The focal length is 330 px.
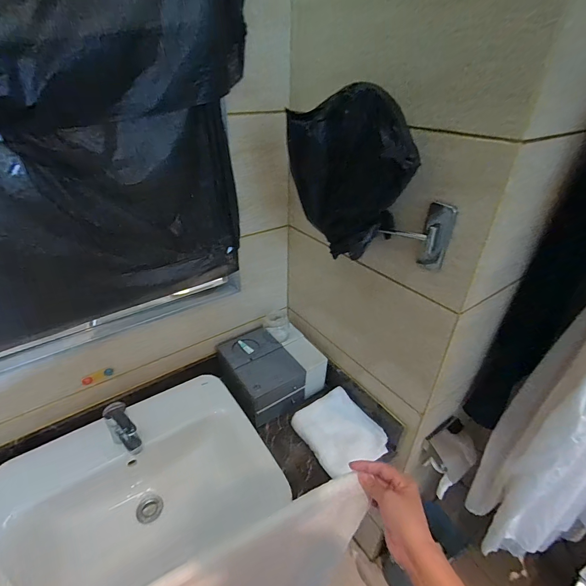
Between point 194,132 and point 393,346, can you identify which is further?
point 393,346

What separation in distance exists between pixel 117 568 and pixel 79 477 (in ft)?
0.669

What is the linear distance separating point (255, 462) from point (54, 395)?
517 millimetres

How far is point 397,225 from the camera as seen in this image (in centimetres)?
66.2

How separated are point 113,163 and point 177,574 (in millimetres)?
673

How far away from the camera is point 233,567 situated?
66.1cm

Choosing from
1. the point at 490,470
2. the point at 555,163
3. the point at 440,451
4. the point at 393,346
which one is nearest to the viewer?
the point at 555,163

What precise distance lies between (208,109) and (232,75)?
0.297 feet

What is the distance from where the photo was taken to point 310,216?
684 millimetres

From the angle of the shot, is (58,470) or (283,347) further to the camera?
(283,347)

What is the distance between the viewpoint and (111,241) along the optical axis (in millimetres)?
701

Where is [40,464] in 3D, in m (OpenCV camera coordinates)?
(-0.549, 0.372, 0.724)

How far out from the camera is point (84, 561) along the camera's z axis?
0.675m

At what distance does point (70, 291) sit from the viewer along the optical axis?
723mm

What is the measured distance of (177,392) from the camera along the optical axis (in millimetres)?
897

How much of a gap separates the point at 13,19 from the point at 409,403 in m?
1.006

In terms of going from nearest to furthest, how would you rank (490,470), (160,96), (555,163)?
(555,163)
(160,96)
(490,470)

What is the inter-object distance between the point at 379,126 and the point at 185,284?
1.928 ft

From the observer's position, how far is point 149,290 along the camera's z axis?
0.806 meters

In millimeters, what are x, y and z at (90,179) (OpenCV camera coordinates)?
(-380, -213, 626)

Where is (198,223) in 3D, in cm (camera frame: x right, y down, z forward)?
(-22.4, -16.5, 79.0)

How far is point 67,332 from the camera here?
774 millimetres

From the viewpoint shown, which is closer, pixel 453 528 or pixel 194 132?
pixel 194 132
